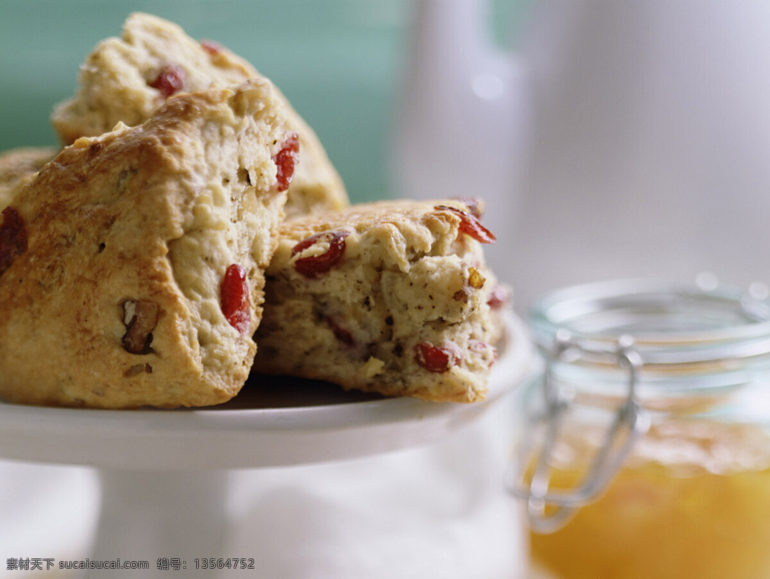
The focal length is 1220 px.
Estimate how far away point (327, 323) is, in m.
0.26
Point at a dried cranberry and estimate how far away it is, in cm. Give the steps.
Pixel: (235, 298)
Endpoints: (232, 264), (241, 332)
Size in pixels = sqrt((241 - 232)^2 + (332 - 264)^2) = 69 px
Real size ≈ 1.4 cm
Depth = focal length * real size / size in pixels = 1220 * 1.4 / 69 = 24.8 cm
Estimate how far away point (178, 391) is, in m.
0.24
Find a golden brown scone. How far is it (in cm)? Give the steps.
Pixel: (180, 70)
Endpoints: (88, 56), (344, 188)
Size in pixels = sqrt((344 - 88)^2 + (188 - 56)^2) = 288 px
Real size ≈ 6.7 cm
Depth = focal length * real size / size in pixels = 1220 * 6.7 / 288 = 28.4 cm
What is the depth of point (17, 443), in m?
0.23
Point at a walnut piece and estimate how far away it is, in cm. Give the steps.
Pixel: (138, 325)
Endpoints: (137, 354), (141, 300)
Size in pixels = sqrt((141 - 137)^2 + (354 - 300)^2) = 54 px
Real size ≈ 1.0 cm
Depth = focal length * real size / size in pixels = 1220 * 1.0 / 54 = 22.6 cm
